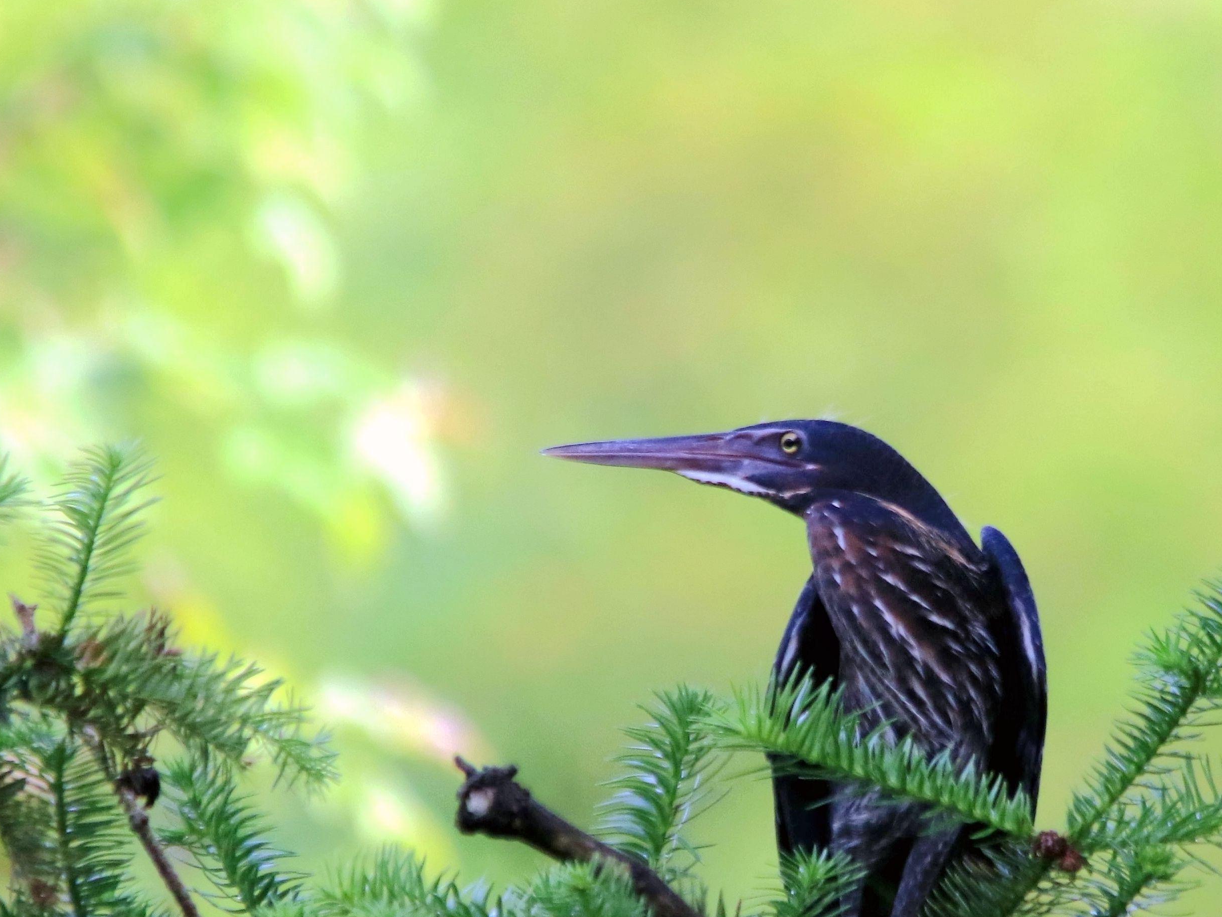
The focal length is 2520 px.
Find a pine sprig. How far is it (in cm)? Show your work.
Position in the image: (867, 756)
Edges: (727, 708), (1029, 818)
Apparent span = √((1029 - 727)² + (818 - 708)²) = 321 px
Actual span ≈ 11.2 cm
Distance from the camera = focal length × actual span / apparent span = 2520 × 11.2 / 321 = 87.9 cm
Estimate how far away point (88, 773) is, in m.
0.860
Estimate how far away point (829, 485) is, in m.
1.242
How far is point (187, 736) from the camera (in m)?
0.878
